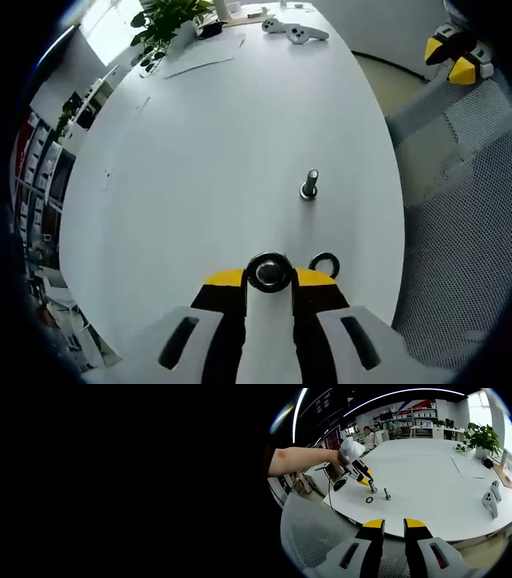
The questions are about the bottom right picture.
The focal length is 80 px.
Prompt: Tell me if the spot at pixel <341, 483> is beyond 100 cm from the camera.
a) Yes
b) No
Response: b

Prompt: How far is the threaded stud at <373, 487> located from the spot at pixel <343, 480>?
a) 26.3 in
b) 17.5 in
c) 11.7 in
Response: c

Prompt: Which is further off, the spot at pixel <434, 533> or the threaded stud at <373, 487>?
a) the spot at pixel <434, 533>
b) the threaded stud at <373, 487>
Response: b

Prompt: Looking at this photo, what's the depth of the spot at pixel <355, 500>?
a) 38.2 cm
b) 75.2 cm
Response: a

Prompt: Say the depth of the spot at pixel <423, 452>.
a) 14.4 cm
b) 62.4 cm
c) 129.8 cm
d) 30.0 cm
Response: b

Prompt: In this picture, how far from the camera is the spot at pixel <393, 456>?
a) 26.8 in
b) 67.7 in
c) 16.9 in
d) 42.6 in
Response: a

